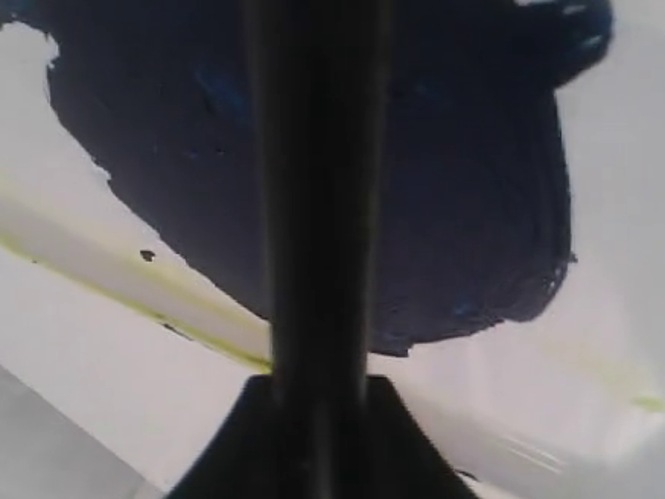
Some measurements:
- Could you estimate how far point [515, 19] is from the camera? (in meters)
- Estimated at 0.111 meters.
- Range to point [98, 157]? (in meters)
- Maybe 0.206 meters.
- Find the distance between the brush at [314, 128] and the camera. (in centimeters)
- Its depth is about 7.9 centimeters.
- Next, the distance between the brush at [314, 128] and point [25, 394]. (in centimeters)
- Just about 60.7 centimeters.
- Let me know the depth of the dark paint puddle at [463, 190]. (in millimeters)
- That's 146 millimeters.
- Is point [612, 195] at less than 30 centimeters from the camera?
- yes
